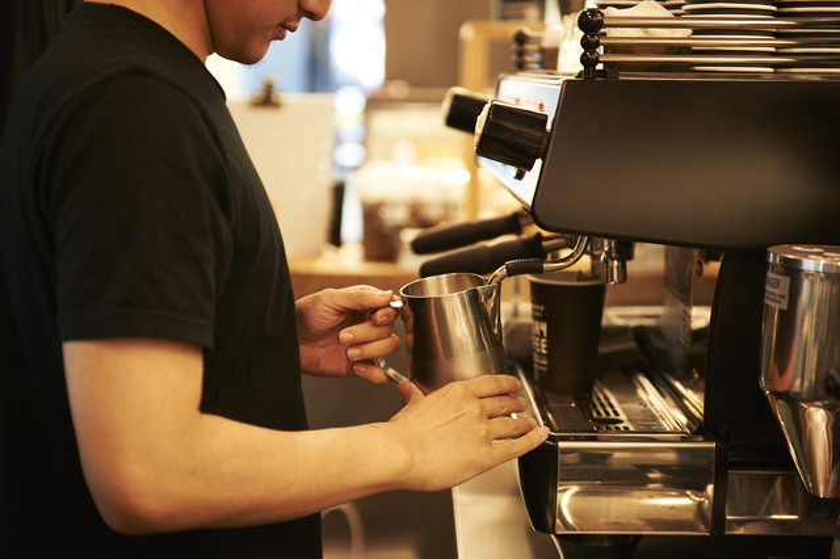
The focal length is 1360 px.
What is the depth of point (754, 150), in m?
1.293
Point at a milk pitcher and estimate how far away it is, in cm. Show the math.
Position in the image: (450, 330)
Opposite edges: (429, 391), (469, 273)
Apparent span = sqrt((469 - 429)**2 + (391 - 273)**2) = 125 px
Physical span ~ 12.1 cm
Distance from the camera = focal length * physical span / apparent span = 1360 * 12.1 / 125 = 131.6 cm
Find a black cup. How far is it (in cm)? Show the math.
Position in the image: (566, 330)
Opposite edges: (565, 393), (566, 272)
Apparent span = sqrt((566 - 565)**2 + (393 - 272)**2) = 121 px
Physical span ~ 13.5 cm
Distance from the camera = focal length * physical span / apparent span = 1360 * 13.5 / 121 = 151.7 cm
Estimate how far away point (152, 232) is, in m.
1.065
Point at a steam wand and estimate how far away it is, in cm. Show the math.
Position in the image: (541, 263)
Opposite edges: (490, 278), (586, 249)
Apparent span = sqrt((586 - 490)**2 + (278 - 249)**2) = 100 px
Physical span ~ 10.1 cm
Distance from the camera = focal length * physical span / apparent span = 1360 * 10.1 / 100 = 137.4 cm
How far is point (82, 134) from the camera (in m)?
1.072
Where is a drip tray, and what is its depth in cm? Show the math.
Position in the image: (616, 407)
Opposite edges: (537, 406), (701, 417)
Apparent span = sqrt((701 - 537)**2 + (417 - 406)**2) = 164 px
Physical span ~ 17.9 cm
Distance from the camera = focal length * physical span / apparent span = 1360 * 17.9 / 164 = 148.4 cm
